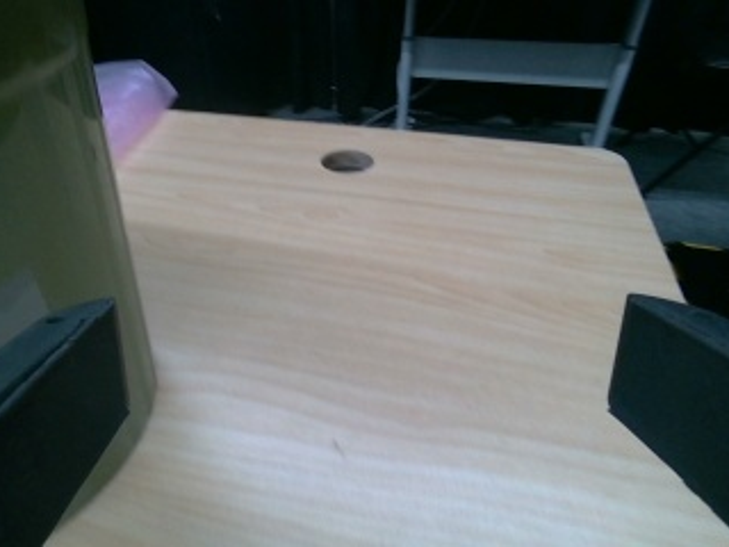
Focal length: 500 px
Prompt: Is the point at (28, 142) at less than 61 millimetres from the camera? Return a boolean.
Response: false

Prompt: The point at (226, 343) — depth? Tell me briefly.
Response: The depth of the point at (226, 343) is 279 millimetres.

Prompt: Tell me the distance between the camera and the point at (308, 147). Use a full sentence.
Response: Measured from the camera, the point at (308, 147) is 489 millimetres away.

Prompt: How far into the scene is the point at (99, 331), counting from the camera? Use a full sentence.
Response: The z-distance from the camera to the point at (99, 331) is 75 millimetres.

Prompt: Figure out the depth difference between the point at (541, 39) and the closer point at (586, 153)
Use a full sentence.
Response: Subtracting the depth of the point at (586, 153) from that of the point at (541, 39) gives 1386 millimetres.

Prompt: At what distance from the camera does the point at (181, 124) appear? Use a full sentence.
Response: The distance between the lens and the point at (181, 124) is 533 millimetres.

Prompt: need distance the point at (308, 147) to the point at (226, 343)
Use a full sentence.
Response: The distance of the point at (308, 147) from the point at (226, 343) is about 268 millimetres.

